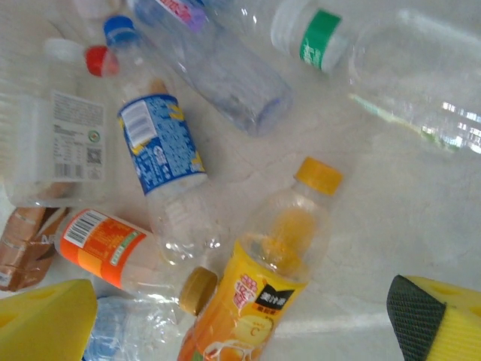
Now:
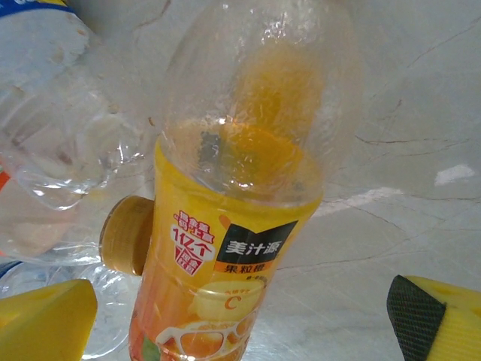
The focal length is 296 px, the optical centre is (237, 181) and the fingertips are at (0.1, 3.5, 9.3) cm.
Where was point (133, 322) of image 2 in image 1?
[187, 343]
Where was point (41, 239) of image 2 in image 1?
[143, 278]
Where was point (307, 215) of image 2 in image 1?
[299, 288]
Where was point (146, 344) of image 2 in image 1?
[195, 354]
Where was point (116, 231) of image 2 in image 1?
[192, 283]
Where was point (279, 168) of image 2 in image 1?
[290, 264]
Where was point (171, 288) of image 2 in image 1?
[225, 316]
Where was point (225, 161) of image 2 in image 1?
[268, 254]
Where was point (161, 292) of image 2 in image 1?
[218, 318]
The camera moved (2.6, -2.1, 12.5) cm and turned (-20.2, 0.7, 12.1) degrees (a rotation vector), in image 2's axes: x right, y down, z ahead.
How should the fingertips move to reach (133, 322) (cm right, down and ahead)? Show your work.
In image 1: (187, 343)
Lens distortion: small
Corrected for the turn = (187, 343) rotated by (20.2, -0.7, -12.1) degrees = (210, 232)
Shift in y = 232 - 322 = -90 px
Pixels from centre = 232 - 181 = 51 px
Depth = (focal length * move down - pixels from centre * move ahead) / shift = (296 * (-2.1) - 51 * 12.5) / (-90) = (-621.6 - 637.5) / (-90) = -1259.1 / (-90) = 14.0 cm
Right of the camera = (x - centre x) * depth / focal length = (133 - 237) * 14.0 / 296 = -4.9 cm
Down from the camera = (y - centre y) * depth / focal length = (322 - 181) * 14.0 / 296 = 6.7 cm
From the fingertips = (right, down, depth) - fingertips = (-4.9, 6.7, 14.0) - (0.1, 3.5, 9.3) = (-5.0, 3.2, 4.7) cm
Is that point where the fingertips would close? no
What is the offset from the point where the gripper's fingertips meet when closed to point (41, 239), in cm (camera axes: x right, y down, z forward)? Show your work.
In image 1: (143, 278)
Lens distortion: small
Corrected for the turn = (143, 278) rotated by (20.2, -0.7, -12.1) degrees = (155, 188)
Shift in x = 155 - 41 = 114 px
Pixels from centre = 155 - 237 = -82 px
Depth = (focal length * move right - pixels from centre * move ahead) / shift = (296 * 2.6 - (-82) * 12.5) / 114 = (769.6 - (-1025)) / 114 = 1794.6 / 114 = 15.7 cm
Right of the camera = (x - centre x) * depth / focal length = (41 - 237) * 15.7 / 296 = -10.4 cm
Down from the camera = (y - centre y) * depth / focal length = (239 - 181) * 15.7 / 296 = 3.1 cm
From the fingertips = (right, down, depth) - fingertips = (-10.4, 3.1, 15.7) - (0.1, 3.5, 9.3) = (-10.5, -0.4, 6.4) cm
Is that point where the fingertips would close? no
